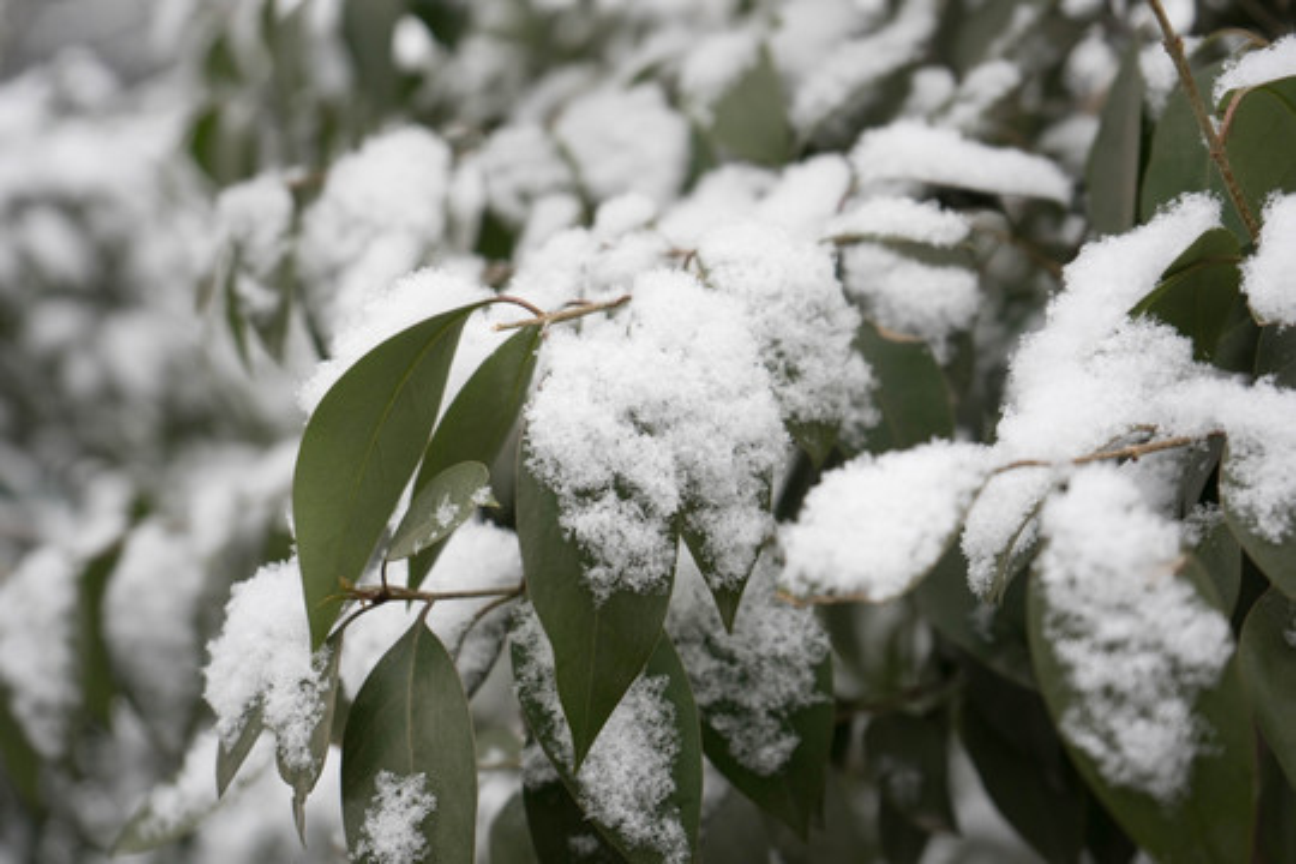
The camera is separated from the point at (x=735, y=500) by thirty-five centimetres.
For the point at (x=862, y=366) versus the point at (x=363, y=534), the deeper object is the point at (x=862, y=366).
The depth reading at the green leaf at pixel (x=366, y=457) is thirty-seven centimetres.
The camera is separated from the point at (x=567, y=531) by thirty-four centimetres.
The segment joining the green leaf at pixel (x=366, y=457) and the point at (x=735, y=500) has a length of eight centimetres.
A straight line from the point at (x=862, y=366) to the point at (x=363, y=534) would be fourteen centimetres long.
